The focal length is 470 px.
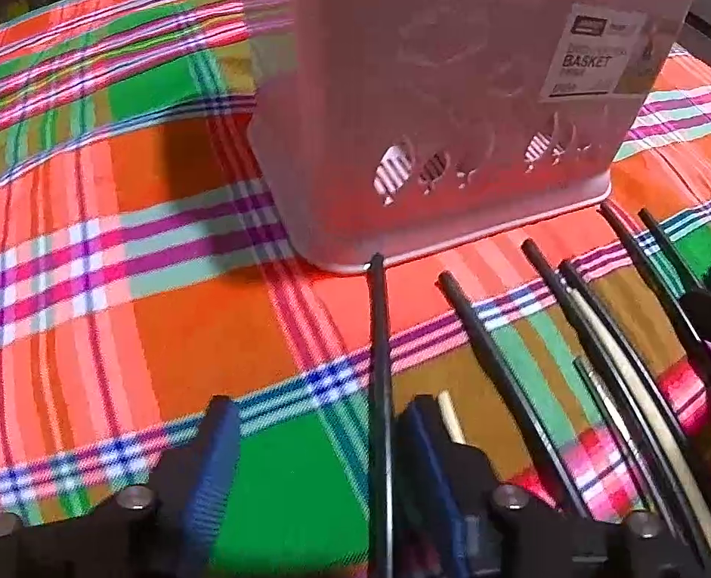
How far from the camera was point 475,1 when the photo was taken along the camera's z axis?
8.7cm

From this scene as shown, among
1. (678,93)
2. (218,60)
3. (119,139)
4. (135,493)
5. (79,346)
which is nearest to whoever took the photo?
(135,493)

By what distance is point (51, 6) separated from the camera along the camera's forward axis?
32.1cm

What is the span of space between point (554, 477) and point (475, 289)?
0.215 feet

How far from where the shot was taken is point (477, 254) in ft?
0.52

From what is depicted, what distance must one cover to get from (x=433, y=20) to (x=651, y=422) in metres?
0.13

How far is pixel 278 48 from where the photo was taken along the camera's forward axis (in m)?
0.11

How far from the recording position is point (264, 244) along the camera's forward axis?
0.15 m

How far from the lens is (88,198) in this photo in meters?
0.16

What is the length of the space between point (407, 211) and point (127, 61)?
0.18m

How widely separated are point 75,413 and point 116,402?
14 mm

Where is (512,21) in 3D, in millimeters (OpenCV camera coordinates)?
(39, -65, 95)

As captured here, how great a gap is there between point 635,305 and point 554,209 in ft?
0.16

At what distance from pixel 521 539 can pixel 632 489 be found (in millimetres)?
79

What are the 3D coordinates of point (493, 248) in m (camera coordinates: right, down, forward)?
(0.049, -0.014, 0.161)

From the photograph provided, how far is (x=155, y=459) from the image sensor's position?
0.362 ft

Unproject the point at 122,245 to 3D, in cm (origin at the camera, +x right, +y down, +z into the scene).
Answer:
(-8.1, -1.5, 14.7)

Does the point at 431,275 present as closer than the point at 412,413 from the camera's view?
No

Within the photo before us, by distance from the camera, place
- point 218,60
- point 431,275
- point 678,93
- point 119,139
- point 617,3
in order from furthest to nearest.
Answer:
point 678,93 > point 218,60 > point 119,139 > point 431,275 > point 617,3

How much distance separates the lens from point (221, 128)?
0.18 m

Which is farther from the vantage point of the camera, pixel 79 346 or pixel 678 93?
pixel 678 93

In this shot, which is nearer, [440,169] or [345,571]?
[345,571]

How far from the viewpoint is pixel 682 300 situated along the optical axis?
151 millimetres
